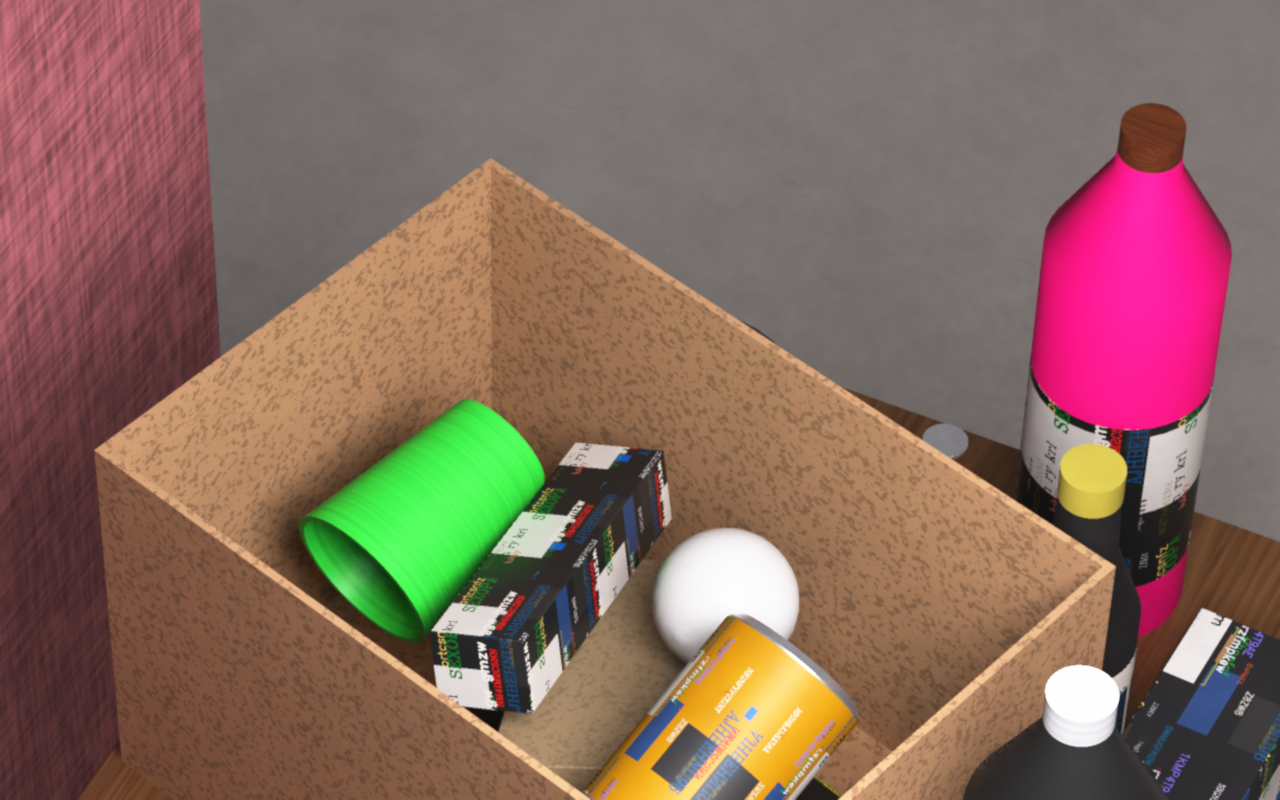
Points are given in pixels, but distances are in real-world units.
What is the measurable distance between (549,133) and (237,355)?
1.395 m

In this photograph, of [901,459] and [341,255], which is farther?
[341,255]

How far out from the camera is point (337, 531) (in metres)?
2.342

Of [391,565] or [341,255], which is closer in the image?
[391,565]

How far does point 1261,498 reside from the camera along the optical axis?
11.269ft

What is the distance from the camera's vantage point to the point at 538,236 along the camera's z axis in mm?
2383

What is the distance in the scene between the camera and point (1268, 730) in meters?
2.344

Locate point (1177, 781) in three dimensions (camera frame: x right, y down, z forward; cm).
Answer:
(25.0, 17.7, 232.2)

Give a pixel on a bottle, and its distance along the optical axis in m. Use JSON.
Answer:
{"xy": [1130, 346], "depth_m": 2.317}

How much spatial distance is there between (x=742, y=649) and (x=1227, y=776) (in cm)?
29.0

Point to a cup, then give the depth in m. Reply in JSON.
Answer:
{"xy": [424, 518], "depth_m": 2.291}

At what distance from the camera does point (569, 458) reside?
2.366m

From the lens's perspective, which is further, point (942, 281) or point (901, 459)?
point (942, 281)

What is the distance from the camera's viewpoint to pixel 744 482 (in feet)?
7.797

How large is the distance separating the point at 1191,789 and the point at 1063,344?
0.707 ft

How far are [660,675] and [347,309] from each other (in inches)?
9.18

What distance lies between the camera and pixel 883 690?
94.18 inches

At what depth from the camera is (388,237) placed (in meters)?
2.344

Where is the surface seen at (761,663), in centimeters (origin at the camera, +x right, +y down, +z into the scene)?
(5.2, 11.4, 215.3)
